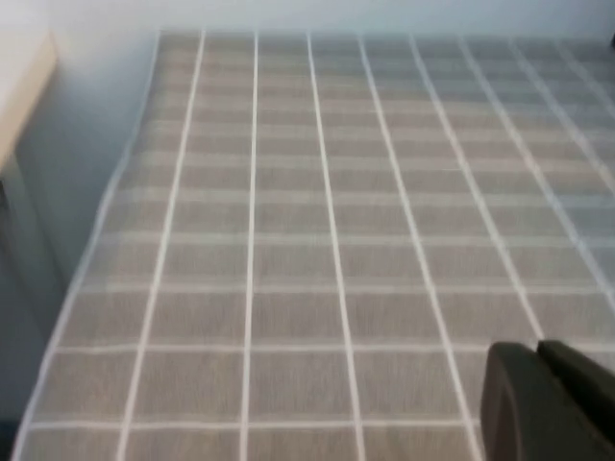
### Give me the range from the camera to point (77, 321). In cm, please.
29.3 cm

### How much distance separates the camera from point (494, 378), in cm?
10.5 cm

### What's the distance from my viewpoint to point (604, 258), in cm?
35.5 cm

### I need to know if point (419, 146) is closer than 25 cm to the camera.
No

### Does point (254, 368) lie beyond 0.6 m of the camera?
No

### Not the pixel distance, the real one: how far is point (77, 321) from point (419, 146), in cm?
27.0 cm

